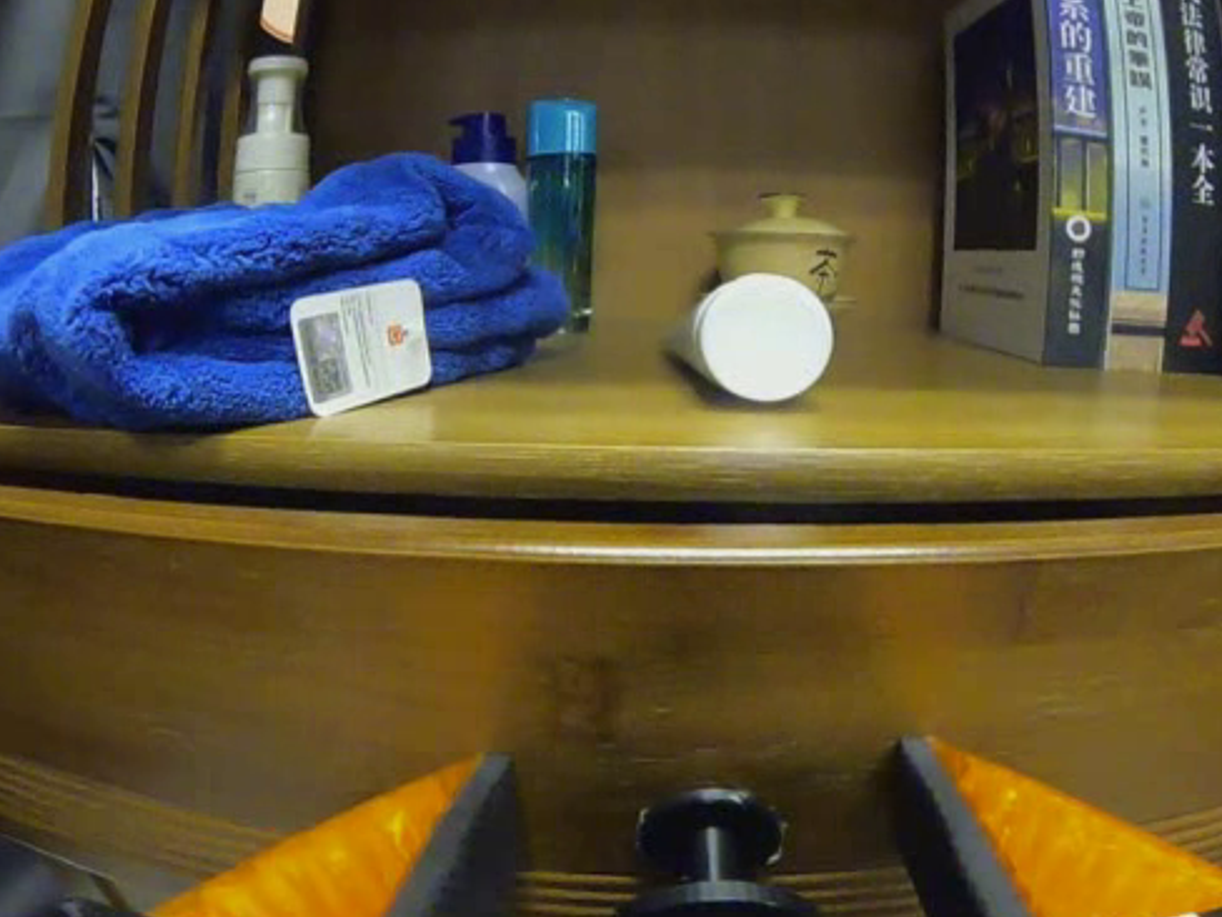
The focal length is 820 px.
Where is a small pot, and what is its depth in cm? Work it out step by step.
Location: (782, 244)
Opposite edges: (729, 229), (848, 258)
Apparent span = √((848 - 729)² + (258 - 229)²) = 122 px
True span ≈ 7.0 cm
Depth = focal length × true span / apparent span = 820 × 7.0 / 122 = 47.0 cm
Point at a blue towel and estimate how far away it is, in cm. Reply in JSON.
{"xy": [126, 314], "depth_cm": 15.9}
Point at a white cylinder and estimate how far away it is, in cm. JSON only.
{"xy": [747, 339], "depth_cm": 23.5}
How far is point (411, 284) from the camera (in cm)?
24.4
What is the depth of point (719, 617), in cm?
14.4
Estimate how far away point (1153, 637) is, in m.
0.149
